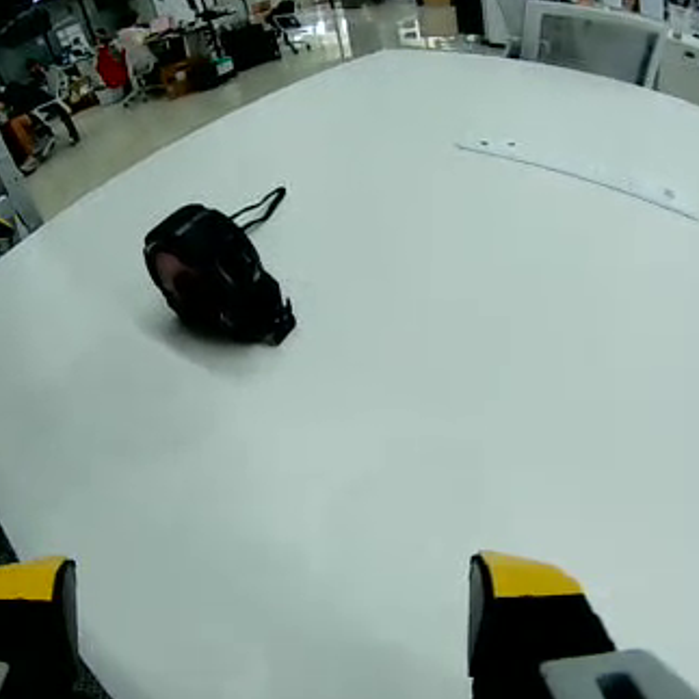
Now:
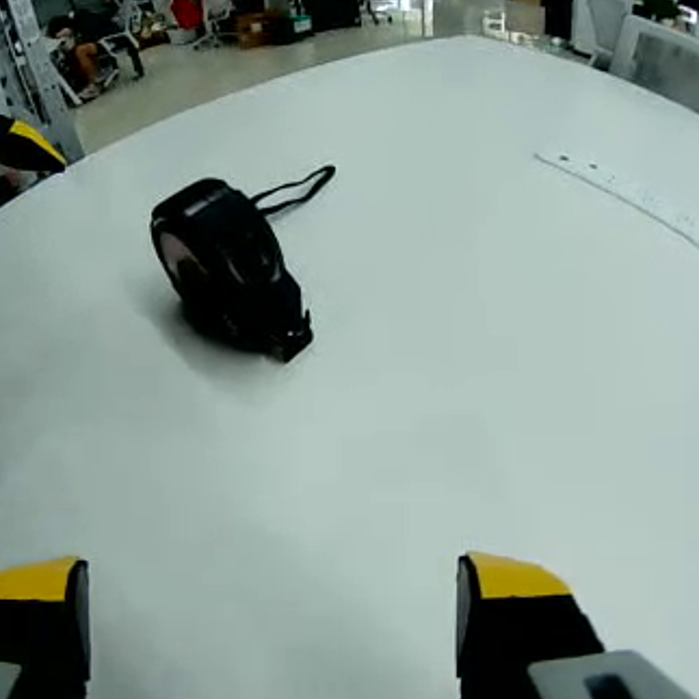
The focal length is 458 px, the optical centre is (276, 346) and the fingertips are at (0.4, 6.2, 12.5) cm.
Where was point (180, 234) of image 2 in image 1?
[174, 252]
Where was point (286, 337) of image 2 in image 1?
[274, 324]
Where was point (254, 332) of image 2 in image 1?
[246, 325]
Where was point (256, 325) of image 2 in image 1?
[248, 316]
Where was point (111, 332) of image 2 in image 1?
[117, 350]
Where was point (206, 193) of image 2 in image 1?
[190, 216]
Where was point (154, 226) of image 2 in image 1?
[148, 250]
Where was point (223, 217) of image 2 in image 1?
[208, 232]
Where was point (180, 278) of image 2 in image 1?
[177, 290]
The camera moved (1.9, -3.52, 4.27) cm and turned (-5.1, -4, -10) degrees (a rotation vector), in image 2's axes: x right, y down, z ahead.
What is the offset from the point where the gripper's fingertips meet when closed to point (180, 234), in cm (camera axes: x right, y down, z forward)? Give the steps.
Same point in image 1: (174, 252)
Lens distortion: small
Corrected for the turn = (174, 252) rotated by (5.1, 4, 10) degrees = (226, 196)
Shift in x = 226 - 180 = 46 px
Pixels from centre = 226 - 276 = -50 px
Depth = (focal length * move right - pixels from centre * move ahead) / shift = (458 * 1.9 - (-50) * 4.27) / 46 = (870.2 - (-213.5)) / 46 = 1083.7 / 46 = 23.6 cm
Right of the camera ≈ -5.1 cm
Down from the camera ≈ -5.9 cm
Offset = (right, down, depth) - fingertips = (-5.1, -5.9, 23.6) - (0.4, 6.2, 12.5) = (-5.5, -12.1, 11.1) cm
Between the fingers? no
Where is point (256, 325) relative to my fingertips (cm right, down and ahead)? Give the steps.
Same point in image 1: (248, 316)
Lens distortion: small
Corrected for the turn = (248, 316) rotated by (5.1, 4, 10) degrees = (289, 273)
Shift in y = 273 - 325 = -52 px
Pixels from centre = 273 - 346 = -73 px
Depth = (focal length * move down - pixels from centre * move ahead) / shift = (458 * (-3.52) - (-73) * 4.27) / (-52) = (-1612.16 - (-311.71)) / (-52) = -1300.45 / (-52) = 25.0 cm
Right of the camera = (x - centre x) * depth / focal length = (256 - 276) * 25.0 / 458 = -1.1 cm
Down from the camera = (y - centre y) * depth / focal length = (325 - 346) * 25.0 / 458 = -1.1 cm
Offset = (right, down, depth) - fingertips = (-1.1, -1.1, 25.0) - (0.4, 6.2, 12.5) = (-1.5, -7.3, 12.5) cm
Between the fingers? no
